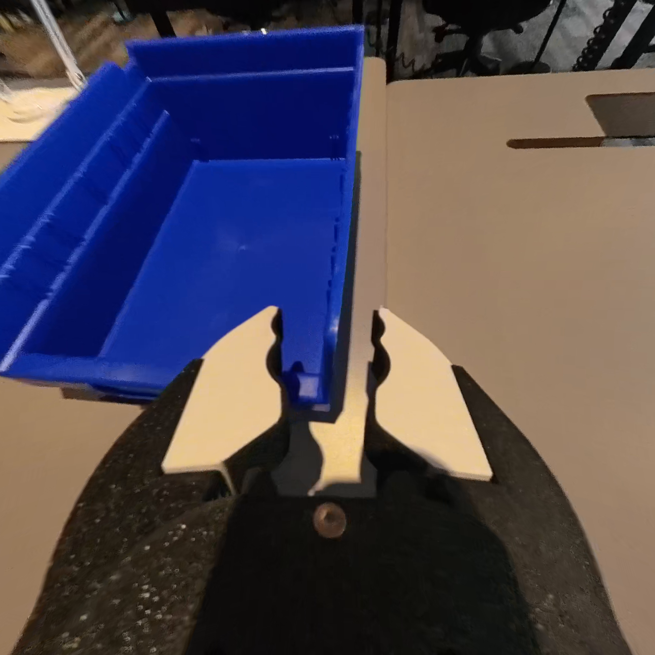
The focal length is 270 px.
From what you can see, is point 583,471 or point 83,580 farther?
point 583,471

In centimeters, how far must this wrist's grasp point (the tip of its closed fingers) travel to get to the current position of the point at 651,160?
44.1

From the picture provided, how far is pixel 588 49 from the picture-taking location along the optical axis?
1.379 metres

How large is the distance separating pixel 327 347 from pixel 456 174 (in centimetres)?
31.6

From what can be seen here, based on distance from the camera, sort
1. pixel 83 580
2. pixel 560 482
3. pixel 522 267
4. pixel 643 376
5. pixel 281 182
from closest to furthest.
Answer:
1. pixel 83 580
2. pixel 560 482
3. pixel 643 376
4. pixel 522 267
5. pixel 281 182

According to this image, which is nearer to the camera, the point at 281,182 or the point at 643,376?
the point at 643,376

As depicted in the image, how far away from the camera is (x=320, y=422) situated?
0.617 feet

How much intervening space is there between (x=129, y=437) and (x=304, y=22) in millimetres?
3651

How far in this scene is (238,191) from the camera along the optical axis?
0.982 ft

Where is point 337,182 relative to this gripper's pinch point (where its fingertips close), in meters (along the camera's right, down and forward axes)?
(0.011, -0.145, 0.151)

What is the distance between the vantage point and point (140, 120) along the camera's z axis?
25.5 centimetres

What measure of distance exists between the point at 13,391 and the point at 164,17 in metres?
2.164

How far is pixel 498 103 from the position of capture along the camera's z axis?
0.384m

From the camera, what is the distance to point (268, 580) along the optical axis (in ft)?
0.136

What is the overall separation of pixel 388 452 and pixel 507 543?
0.089 feet

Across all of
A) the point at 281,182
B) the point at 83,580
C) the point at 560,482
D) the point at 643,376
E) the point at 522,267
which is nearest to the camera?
the point at 83,580

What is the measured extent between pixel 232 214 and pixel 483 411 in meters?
0.289

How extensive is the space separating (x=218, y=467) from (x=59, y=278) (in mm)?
224

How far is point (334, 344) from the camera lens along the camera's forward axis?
11.4cm

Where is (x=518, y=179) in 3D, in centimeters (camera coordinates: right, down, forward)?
(21.6, -16.8, 31.2)

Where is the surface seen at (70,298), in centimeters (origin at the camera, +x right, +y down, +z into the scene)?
(-18.8, -2.1, 20.1)

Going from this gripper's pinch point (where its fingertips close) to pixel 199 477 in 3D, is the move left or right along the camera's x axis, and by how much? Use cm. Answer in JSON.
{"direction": "left", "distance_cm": 2.7}

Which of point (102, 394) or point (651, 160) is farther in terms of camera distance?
point (651, 160)

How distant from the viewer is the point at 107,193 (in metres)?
0.229

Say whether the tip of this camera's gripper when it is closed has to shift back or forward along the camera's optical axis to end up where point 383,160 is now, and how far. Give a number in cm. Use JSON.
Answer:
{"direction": "forward", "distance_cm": 16.7}

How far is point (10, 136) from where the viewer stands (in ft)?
1.265

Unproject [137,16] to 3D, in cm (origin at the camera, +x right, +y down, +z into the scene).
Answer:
(-197.6, -322.8, 285.6)
